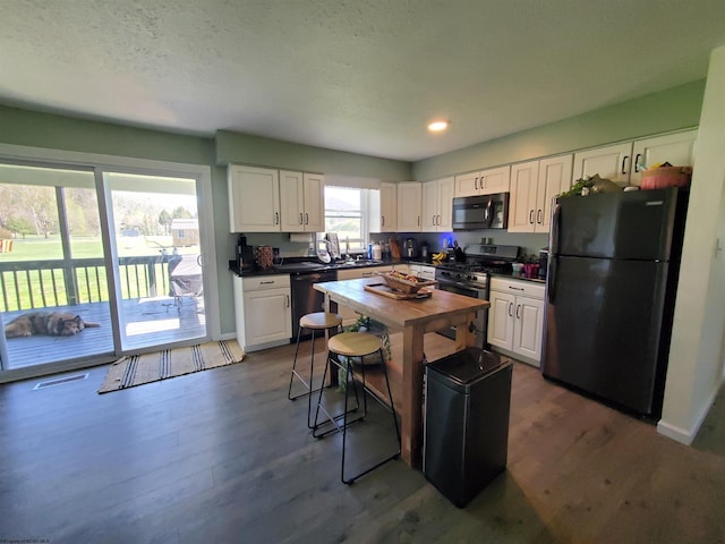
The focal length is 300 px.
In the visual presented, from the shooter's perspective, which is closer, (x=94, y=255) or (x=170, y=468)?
(x=170, y=468)

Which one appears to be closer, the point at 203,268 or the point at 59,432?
the point at 59,432

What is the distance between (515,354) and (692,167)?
83.0 inches

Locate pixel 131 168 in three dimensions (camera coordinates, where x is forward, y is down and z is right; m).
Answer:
(3.19, -1.10, -2.44)

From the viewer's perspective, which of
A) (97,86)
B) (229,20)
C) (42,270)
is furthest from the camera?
(42,270)

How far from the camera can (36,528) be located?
4.77 feet

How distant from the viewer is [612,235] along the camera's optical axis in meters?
2.29

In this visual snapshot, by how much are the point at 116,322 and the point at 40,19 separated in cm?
277

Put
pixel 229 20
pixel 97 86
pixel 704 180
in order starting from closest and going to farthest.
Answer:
pixel 229 20 < pixel 704 180 < pixel 97 86

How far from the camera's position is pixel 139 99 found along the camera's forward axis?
2.48 meters

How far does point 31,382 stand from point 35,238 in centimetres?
136

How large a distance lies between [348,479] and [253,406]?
3.60 feet

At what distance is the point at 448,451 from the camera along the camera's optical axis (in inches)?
62.4

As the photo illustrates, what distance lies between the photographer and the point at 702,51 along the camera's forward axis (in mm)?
1859

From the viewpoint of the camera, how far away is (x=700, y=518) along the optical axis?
1.50 meters

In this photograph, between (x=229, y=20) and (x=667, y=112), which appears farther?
(x=667, y=112)

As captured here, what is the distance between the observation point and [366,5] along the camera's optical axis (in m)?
1.46

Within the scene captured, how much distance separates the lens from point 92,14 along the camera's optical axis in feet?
4.93

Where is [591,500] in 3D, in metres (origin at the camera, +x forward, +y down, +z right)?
(1.60, 1.21, 1.22)

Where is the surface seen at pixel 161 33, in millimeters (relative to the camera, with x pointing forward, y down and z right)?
(1652, -1307, -1102)

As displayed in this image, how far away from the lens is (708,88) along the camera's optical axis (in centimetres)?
185

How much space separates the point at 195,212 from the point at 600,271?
417 centimetres

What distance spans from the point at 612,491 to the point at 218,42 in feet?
11.0
